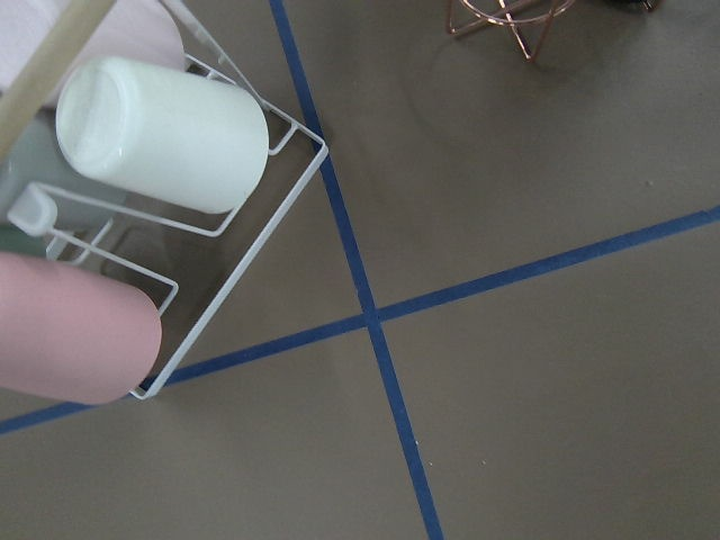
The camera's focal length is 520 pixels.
Say which is more distant from the camera: the spot at pixel (154, 83) or the spot at pixel (16, 471).
The spot at pixel (16, 471).

Tell me which of the spot at pixel (90, 371) and the spot at pixel (410, 102) is more distant from the lens.
The spot at pixel (410, 102).

In this picture, how far from the camera is the spot at pixel (291, 92) in metres?
~0.386 metres.

What is the depth value of the spot at pixel (511, 416) in metres?
~0.347 metres.

Distance of the spot at pixel (212, 370) from the lens in metres?
~0.374 metres.

Give an estimate of the distance between the spot at pixel (16, 471) and the spot at pixel (90, 371). (in metres)
~0.181 metres.

Kindly provide the distance between the spot at pixel (410, 102) and the spot at pixel (212, 370). (in metres)
~0.238 metres.

